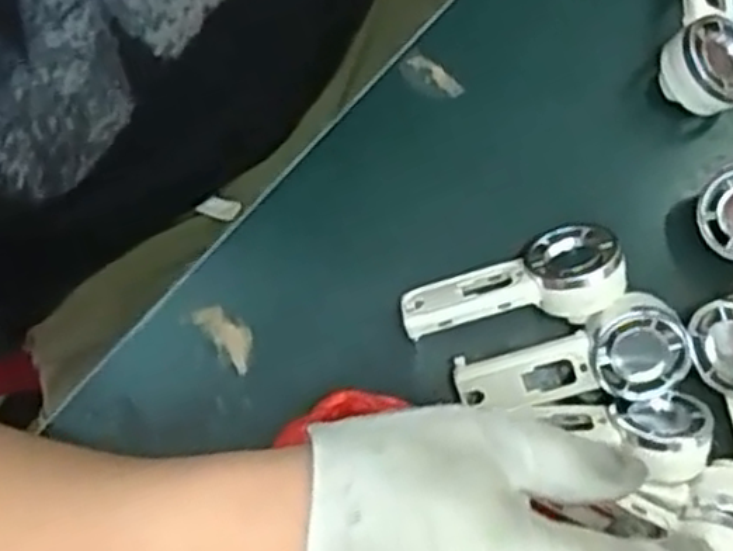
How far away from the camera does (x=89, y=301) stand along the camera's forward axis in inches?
22.20

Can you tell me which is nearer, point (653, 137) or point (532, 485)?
point (532, 485)

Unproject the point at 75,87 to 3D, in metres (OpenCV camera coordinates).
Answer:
(-0.137, -0.088, 0.428)

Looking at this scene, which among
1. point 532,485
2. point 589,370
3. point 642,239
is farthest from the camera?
point 642,239

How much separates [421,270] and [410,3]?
253mm

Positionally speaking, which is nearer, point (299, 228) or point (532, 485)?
point (532, 485)

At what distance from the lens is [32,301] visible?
61.6 cm

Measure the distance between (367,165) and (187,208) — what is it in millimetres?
174

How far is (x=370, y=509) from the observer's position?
0.941ft

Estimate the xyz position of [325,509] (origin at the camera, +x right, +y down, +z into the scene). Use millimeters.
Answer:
(-12, 71, 286)

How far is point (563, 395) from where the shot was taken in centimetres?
37.9

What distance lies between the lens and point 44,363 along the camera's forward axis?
60.2 centimetres

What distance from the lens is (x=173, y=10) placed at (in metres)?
0.449

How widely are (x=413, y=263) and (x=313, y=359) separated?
0.060m

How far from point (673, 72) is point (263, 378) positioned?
0.718 ft

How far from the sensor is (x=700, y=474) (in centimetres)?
36.4

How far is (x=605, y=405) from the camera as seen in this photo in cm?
37.4

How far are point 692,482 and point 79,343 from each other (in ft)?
1.243

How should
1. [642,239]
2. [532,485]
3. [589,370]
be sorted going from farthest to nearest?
[642,239], [589,370], [532,485]

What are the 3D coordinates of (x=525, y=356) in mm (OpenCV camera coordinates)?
(65, 32, 378)

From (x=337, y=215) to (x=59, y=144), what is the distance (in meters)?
0.140

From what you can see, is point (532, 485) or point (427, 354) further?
point (427, 354)

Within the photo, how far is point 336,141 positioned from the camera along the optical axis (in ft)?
1.386
